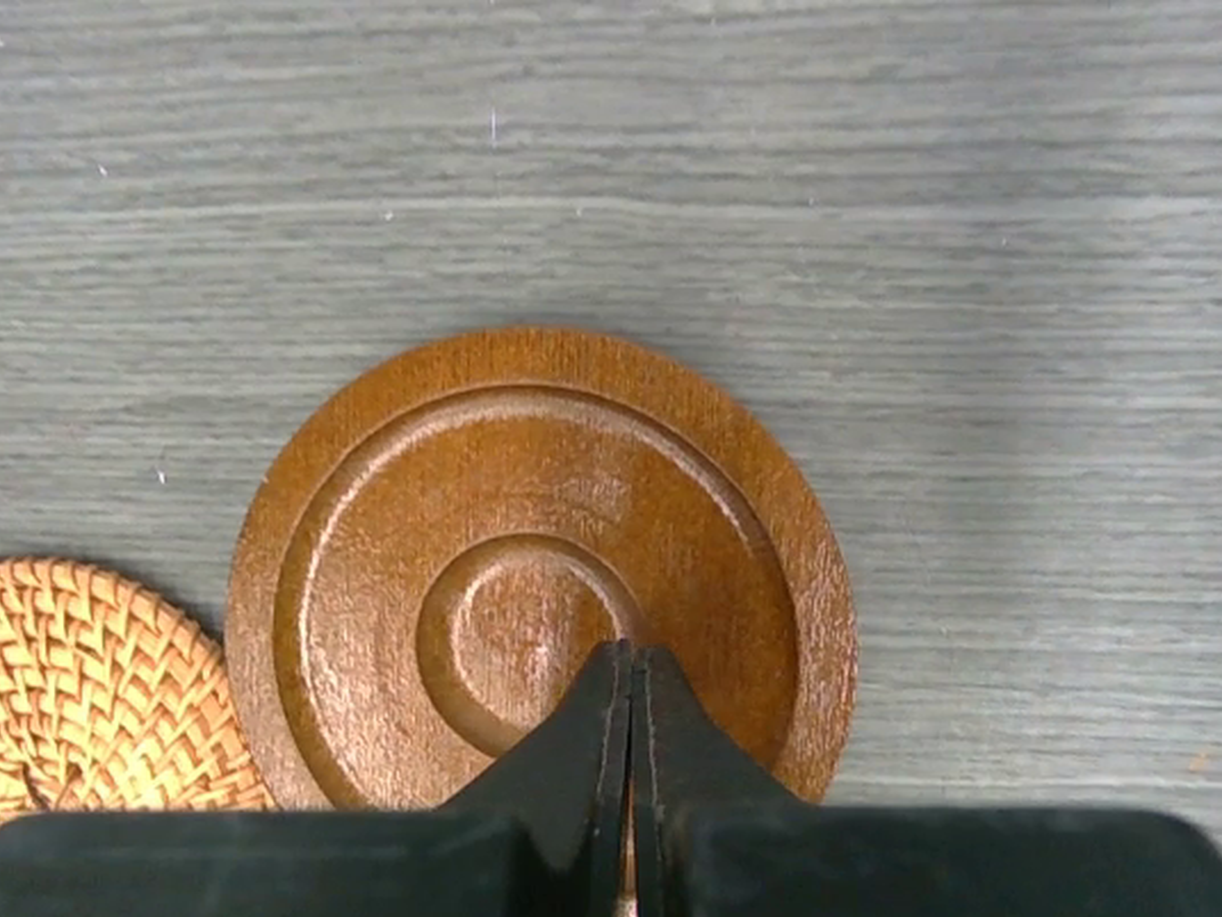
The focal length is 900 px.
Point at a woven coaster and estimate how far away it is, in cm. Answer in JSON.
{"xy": [76, 694], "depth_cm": 17.1}
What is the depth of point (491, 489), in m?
0.15
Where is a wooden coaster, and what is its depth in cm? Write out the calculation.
Position in the image: (511, 500)
Edges: (234, 573), (840, 559)
Size in pixels = sqrt((840 - 234)^2 + (573 - 559)^2) = 606 px
Physical size ≈ 10.3 cm
Depth = focal length * physical size / size in pixels = 900 * 10.3 / 606 = 15.3 cm
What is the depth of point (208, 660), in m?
0.17
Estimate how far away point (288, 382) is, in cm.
16.2
